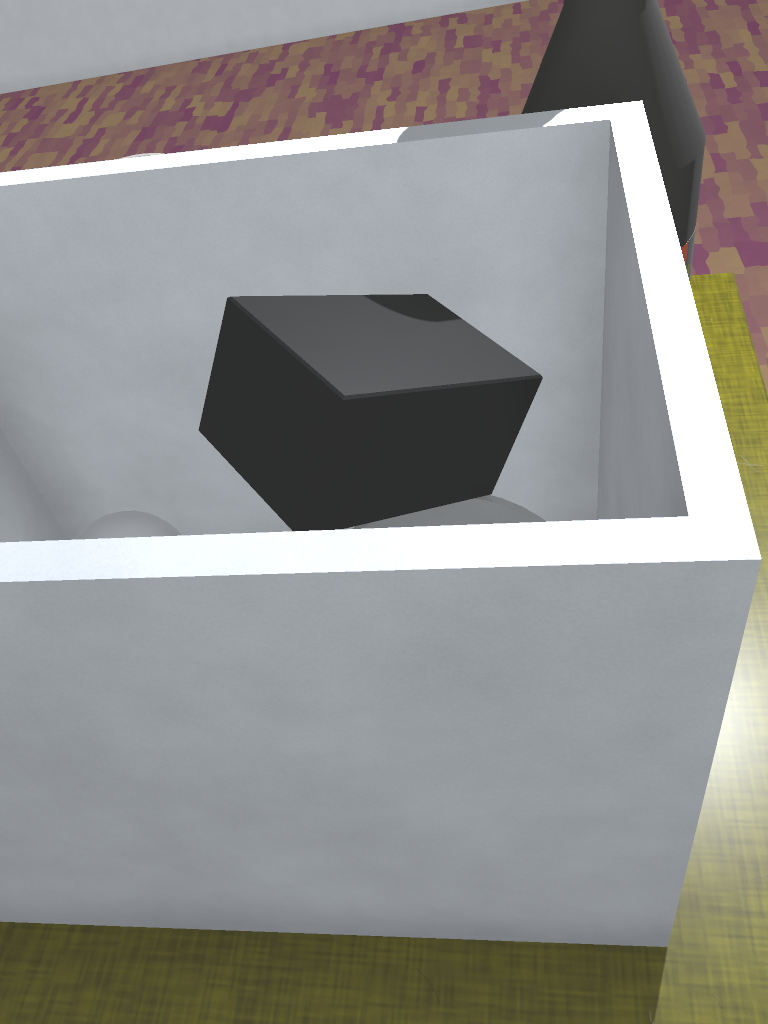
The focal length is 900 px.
How far away does the box at <361, 405> sit from the point where this was shot?
1) 10 in
2) 19 in
1
Next, the distance between the box at <361, 405> and pixel <263, 890>.
1) 26 in
2) 14 in
3) 7 in
4) 4 in
3
how far away is pixel <595, 200> from the camera in this shot
1) 43 in
2) 23 in
3) 12 in
4) 7 in
3
Work out how far pixel <127, 147> is from the camera's viewpoint.
1) 64 in
2) 117 in
3) 35 in
4) 19 in
2
What's the z-distance of pixel <265, 279> from the camera?
1) 4 in
2) 7 in
3) 14 in
4) 2 in
3
Pixel <263, 890> is how far from the camera?
1) 9 in
2) 12 in
2
